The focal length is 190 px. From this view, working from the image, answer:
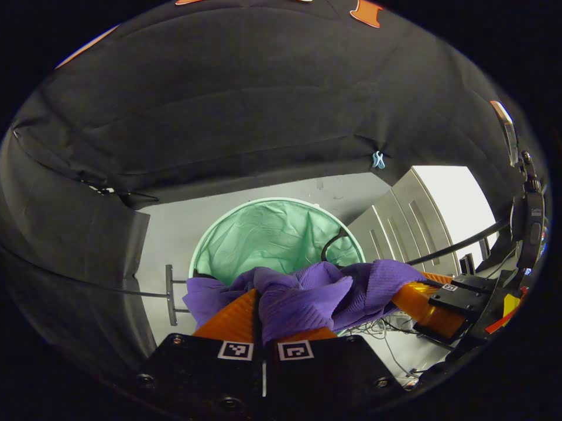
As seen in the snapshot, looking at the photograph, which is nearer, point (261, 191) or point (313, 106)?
point (313, 106)

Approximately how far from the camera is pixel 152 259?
0.740 m

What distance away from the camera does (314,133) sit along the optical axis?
650mm

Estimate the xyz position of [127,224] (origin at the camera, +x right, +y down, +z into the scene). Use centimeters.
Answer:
(-75.6, 8.0, 70.1)

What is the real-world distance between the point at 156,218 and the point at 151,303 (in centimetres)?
50.9

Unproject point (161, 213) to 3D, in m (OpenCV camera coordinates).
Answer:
(-0.628, 0.018, 0.844)

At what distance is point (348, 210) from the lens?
1023 millimetres

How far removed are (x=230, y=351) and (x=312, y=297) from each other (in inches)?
2.73

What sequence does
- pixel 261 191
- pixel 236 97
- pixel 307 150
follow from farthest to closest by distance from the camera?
1. pixel 261 191
2. pixel 307 150
3. pixel 236 97

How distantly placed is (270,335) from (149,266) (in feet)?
3.073

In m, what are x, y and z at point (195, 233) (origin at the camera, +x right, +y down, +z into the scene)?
(-0.410, 0.123, 0.827)

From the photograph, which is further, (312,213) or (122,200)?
(122,200)

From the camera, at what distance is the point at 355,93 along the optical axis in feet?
1.596

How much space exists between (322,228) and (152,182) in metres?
0.713

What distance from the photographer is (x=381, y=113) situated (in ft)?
1.890

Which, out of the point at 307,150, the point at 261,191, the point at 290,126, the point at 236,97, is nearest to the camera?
the point at 236,97

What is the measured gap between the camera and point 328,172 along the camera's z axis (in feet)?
3.012

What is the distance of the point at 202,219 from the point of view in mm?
860

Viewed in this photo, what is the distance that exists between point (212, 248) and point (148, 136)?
48.0cm

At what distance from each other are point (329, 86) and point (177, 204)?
0.913 meters

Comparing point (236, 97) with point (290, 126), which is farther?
point (290, 126)

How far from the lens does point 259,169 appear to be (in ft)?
2.556

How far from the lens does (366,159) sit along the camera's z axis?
0.844m
